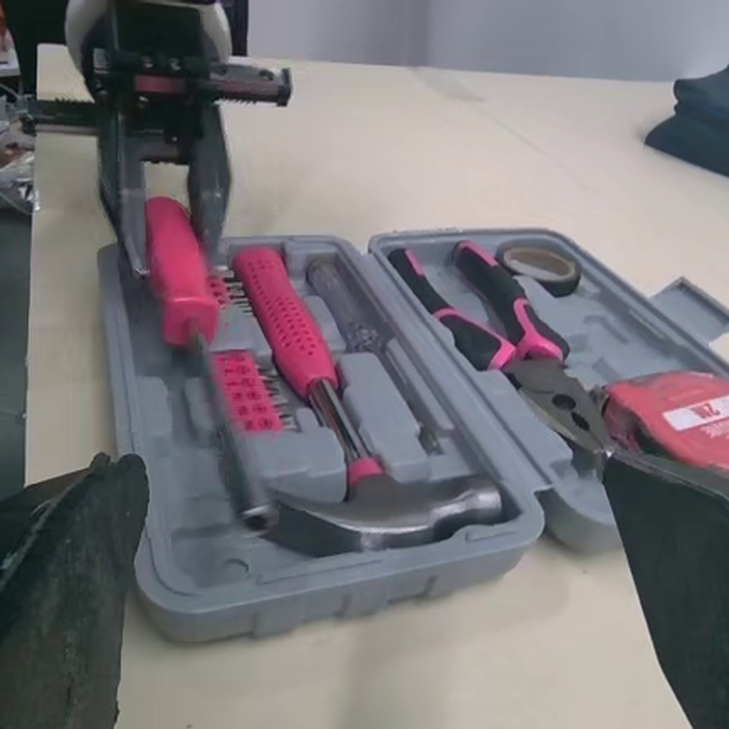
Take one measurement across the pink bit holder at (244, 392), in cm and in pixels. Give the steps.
True size ≈ 1.6 cm
Edge pixels: (225, 399), (265, 386)
Size in the image = √((265 − 225)² + (399 − 386)²) = 42 px
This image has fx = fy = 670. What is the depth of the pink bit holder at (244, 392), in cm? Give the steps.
Depth = focal length × true size ÷ size in the image = 670 × 1.6 ÷ 42 = 25.5 cm
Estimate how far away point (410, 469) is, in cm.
22.3
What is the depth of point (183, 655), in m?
0.178
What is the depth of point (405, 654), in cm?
18.7
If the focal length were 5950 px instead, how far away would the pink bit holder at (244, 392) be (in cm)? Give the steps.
Depth = focal length × true size ÷ size in the image = 5950 × 1.6 ÷ 42 = 226.7 cm
